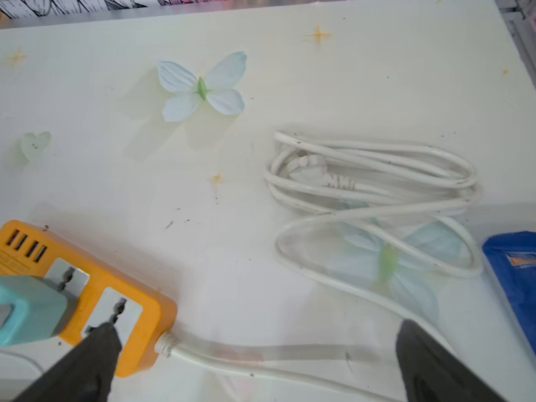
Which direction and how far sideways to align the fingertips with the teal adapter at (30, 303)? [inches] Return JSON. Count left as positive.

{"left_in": 5.5}

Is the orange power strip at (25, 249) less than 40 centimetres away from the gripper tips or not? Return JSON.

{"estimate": true}

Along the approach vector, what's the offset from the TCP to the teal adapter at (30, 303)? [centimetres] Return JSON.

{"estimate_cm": 5.6}

